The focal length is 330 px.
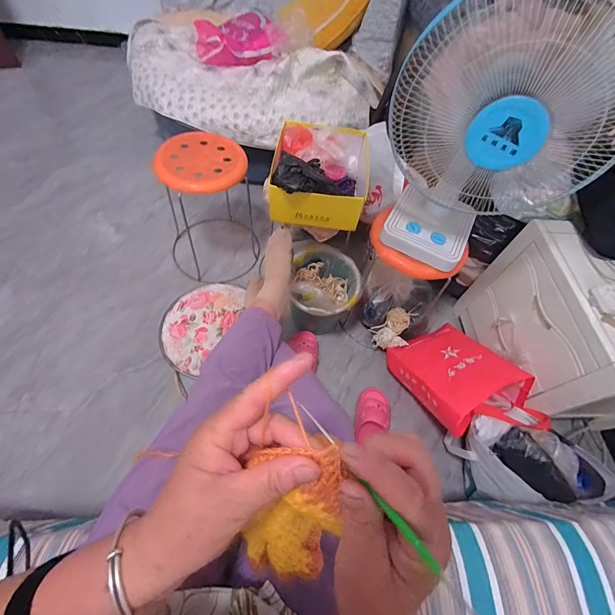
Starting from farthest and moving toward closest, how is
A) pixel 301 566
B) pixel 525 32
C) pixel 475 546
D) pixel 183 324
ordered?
pixel 525 32, pixel 183 324, pixel 475 546, pixel 301 566

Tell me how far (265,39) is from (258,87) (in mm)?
347

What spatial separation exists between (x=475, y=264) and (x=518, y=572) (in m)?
0.980

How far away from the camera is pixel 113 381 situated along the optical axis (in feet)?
3.555

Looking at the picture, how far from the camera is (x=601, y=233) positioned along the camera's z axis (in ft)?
2.923

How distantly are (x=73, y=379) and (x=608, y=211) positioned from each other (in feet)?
5.440

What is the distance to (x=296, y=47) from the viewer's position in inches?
58.68

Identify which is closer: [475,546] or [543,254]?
[475,546]

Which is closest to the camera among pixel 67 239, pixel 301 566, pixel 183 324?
pixel 301 566

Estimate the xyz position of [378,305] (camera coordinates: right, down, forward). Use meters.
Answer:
(0.248, -0.005, 1.153)

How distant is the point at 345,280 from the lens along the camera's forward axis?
1.111m

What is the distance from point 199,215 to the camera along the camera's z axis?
4.974 ft

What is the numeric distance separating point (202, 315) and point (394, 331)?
0.629m

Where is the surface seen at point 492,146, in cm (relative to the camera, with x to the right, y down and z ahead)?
(34.7, -30.2, 61.5)

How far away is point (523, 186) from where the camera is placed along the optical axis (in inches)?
40.10

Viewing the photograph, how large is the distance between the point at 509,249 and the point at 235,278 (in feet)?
3.259

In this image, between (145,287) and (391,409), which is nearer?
(391,409)

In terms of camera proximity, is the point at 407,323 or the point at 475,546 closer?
the point at 475,546

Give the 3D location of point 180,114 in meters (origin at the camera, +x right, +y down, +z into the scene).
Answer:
(-0.546, -0.825, 1.404)

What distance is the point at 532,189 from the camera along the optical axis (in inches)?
39.55

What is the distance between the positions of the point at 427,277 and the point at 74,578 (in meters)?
0.869

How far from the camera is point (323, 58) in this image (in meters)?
1.501

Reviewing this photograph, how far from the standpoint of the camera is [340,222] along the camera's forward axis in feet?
2.907
